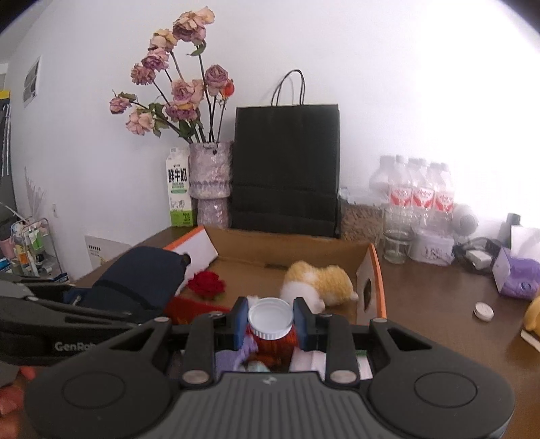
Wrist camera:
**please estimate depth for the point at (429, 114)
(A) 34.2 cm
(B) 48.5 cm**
B

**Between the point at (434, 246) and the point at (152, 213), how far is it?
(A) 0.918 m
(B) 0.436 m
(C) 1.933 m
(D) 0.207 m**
A

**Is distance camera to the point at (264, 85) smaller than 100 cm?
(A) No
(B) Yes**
B

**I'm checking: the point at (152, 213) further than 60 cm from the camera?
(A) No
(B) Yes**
B

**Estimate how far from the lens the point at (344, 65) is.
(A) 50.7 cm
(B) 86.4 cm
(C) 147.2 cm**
A

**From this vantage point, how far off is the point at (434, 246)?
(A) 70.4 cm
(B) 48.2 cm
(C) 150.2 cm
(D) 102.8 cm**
B

